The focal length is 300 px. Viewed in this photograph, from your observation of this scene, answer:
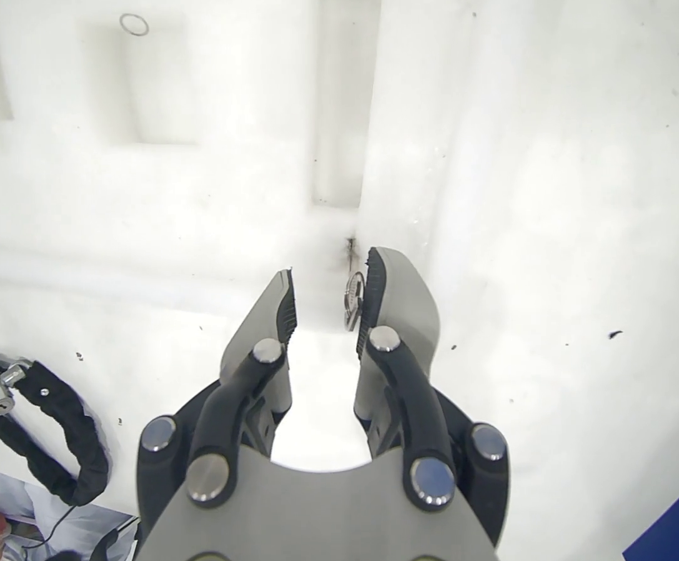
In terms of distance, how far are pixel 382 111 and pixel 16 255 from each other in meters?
0.279

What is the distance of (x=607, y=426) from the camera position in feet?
0.676

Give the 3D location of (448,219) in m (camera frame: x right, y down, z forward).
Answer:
(0.057, -0.032, 0.156)

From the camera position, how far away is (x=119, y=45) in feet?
0.441

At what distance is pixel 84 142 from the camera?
0.159 meters

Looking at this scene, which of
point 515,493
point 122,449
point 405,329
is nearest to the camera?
point 405,329

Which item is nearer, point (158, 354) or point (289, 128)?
point (289, 128)

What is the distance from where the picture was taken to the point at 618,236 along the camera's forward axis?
14.8 centimetres

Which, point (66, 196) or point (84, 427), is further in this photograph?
point (84, 427)

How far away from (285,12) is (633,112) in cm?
16.3

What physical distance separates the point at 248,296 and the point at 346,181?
9.6cm

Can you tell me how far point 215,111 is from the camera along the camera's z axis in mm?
145

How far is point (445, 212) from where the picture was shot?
0.155 metres

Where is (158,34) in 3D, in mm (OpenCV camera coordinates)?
(-88, -120, 131)

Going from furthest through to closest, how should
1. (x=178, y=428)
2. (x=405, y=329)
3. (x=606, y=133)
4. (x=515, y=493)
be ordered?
(x=515, y=493)
(x=606, y=133)
(x=405, y=329)
(x=178, y=428)

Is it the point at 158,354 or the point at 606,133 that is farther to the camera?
the point at 158,354

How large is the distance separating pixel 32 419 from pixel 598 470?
0.563 m

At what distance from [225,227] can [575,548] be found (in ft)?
1.499

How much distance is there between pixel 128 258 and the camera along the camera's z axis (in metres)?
0.191

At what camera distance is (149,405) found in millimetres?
260

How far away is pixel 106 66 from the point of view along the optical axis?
0.456ft

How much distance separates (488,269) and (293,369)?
14.7 centimetres

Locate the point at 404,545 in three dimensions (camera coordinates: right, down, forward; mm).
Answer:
(11, 47, 51)
